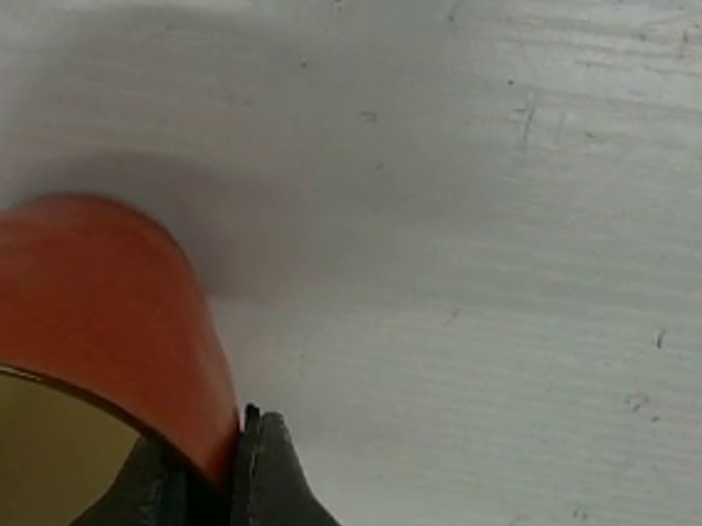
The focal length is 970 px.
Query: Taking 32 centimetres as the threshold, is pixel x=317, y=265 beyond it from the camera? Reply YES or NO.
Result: NO
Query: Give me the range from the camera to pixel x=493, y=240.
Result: About 15.2 centimetres from the camera.
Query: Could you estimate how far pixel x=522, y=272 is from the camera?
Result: I'd say 15.5 centimetres.
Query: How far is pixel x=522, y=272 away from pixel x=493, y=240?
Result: I get 0.8 centimetres.
